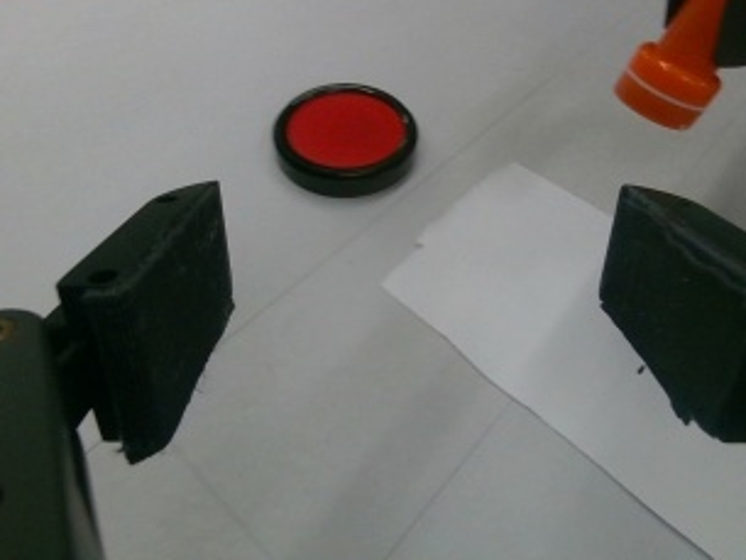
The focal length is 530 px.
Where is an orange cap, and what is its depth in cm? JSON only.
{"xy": [668, 86], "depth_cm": 14.7}
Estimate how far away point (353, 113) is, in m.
0.260
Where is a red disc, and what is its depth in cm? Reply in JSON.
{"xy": [348, 128], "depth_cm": 25.4}
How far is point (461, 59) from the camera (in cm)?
31.1
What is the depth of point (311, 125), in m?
0.253
